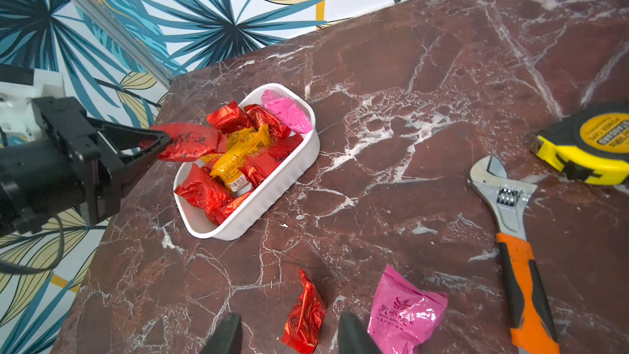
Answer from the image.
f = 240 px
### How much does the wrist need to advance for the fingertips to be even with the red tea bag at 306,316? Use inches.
Roughly 4.5 in.

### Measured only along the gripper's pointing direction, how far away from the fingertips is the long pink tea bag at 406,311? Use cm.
8.2 cm in the pointing direction.

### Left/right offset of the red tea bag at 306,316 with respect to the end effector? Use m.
About 0.020 m right.

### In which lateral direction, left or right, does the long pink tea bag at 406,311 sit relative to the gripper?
Hmm, right.

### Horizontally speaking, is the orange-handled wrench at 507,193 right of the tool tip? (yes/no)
yes

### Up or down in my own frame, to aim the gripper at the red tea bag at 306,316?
In the gripper's frame, pointing straight at the red tea bag at 306,316 requires the gripper to move down.

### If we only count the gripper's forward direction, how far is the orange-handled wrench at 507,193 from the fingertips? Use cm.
That'd be 15.7 cm.

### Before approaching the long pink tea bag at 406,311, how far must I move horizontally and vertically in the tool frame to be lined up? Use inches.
The gripper should go 4.2 in right and 3.9 in down.

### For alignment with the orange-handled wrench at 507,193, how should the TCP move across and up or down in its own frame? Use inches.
You'd move 8.9 in right and 1.0 in down.

